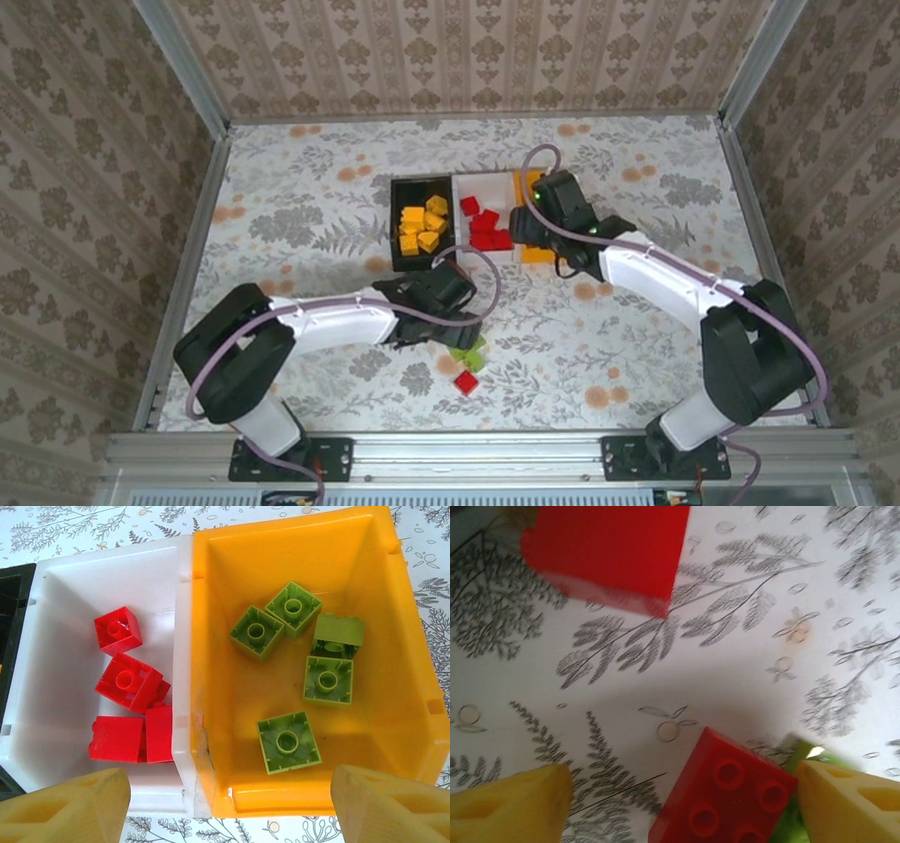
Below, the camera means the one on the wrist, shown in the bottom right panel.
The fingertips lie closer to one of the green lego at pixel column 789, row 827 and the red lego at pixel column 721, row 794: the red lego.
